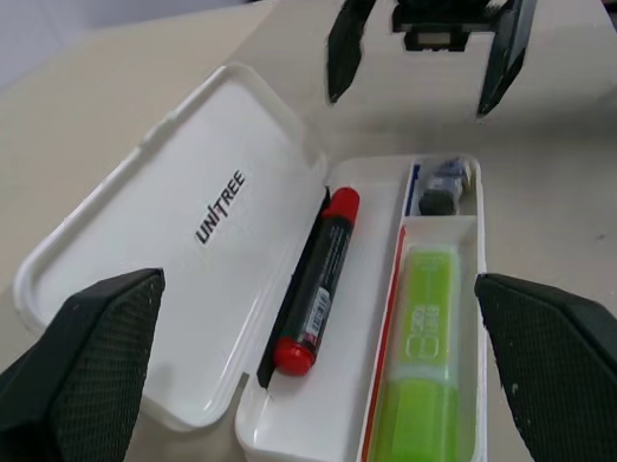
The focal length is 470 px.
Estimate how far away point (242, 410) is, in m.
0.17
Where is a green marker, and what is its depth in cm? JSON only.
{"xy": [423, 355], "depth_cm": 17.1}
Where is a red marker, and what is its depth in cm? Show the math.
Position in the image: (315, 281)
Endpoints: (303, 276), (335, 286)
Apparent size = sqrt((335 - 303)**2 + (286 - 276)**2) = 34 px
Actual size ~ 1.5 cm
Distance from the camera = focal length * actual size / apparent size = 470 * 1.5 / 34 = 20.7 cm
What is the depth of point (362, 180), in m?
0.30
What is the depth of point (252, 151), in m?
0.24
